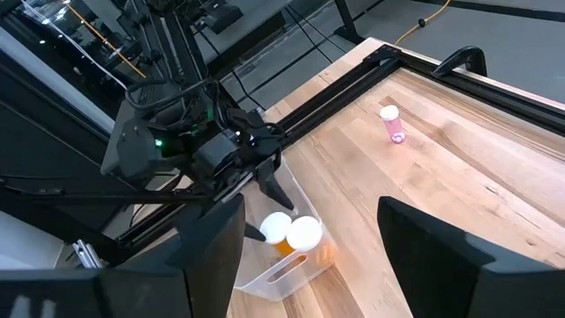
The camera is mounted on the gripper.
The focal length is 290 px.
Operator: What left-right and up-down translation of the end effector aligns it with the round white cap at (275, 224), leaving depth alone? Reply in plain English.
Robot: The offset is 2.7 centimeters left and 15.5 centimeters down.
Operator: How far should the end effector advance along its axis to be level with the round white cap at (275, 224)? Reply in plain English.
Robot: I'd say 22.2 centimeters.
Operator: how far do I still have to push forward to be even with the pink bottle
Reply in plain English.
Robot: Looks like 33.3 centimeters.
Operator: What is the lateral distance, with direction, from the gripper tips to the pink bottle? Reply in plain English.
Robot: My estimate is 14.2 centimeters right.
